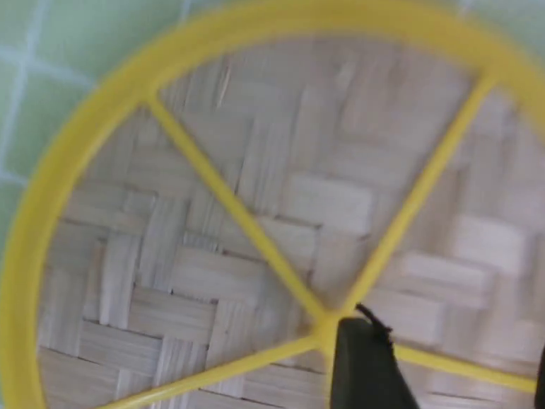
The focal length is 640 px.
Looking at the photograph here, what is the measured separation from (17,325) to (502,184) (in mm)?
186

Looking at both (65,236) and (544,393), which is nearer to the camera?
(544,393)

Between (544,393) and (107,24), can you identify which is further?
(107,24)

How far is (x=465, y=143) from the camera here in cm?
24.8

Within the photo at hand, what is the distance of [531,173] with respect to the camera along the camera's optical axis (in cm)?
25.5

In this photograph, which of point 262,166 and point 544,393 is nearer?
point 544,393

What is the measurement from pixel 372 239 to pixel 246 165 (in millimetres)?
53

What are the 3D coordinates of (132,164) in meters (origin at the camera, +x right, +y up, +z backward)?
(-0.049, 0.014, -0.221)

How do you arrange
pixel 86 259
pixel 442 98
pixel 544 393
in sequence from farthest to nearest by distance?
1. pixel 442 98
2. pixel 86 259
3. pixel 544 393

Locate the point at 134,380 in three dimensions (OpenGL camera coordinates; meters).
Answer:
(-0.047, -0.060, -0.216)

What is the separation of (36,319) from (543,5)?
0.22 meters

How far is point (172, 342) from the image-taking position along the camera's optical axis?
0.22 m

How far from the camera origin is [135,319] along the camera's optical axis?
0.22 meters

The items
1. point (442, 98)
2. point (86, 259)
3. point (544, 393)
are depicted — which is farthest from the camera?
point (442, 98)

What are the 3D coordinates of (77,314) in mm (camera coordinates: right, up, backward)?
(-67, -38, -215)

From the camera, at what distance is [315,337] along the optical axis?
223 millimetres

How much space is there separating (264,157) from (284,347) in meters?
0.07

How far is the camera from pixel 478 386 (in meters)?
0.23

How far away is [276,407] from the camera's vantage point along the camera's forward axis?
22.3 cm

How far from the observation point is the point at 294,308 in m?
0.23

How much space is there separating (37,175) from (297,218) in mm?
94

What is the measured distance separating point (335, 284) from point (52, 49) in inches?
5.38

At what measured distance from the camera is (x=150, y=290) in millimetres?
221
